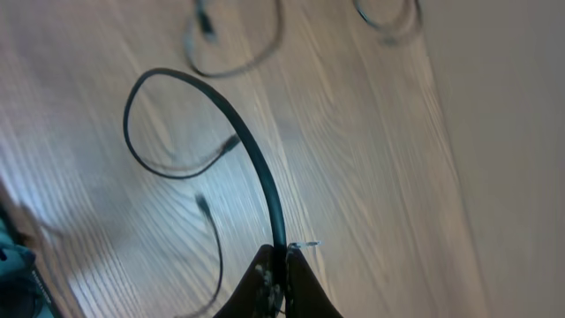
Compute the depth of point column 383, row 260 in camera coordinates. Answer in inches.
Around 22.4 inches
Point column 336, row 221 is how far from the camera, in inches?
Around 20.6 inches
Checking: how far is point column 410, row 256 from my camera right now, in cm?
Around 59.7 centimetres
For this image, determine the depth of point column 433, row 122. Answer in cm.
Around 61.0 centimetres
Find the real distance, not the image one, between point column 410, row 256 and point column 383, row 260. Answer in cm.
Around 7.4 centimetres
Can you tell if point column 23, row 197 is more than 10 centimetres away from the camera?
Yes
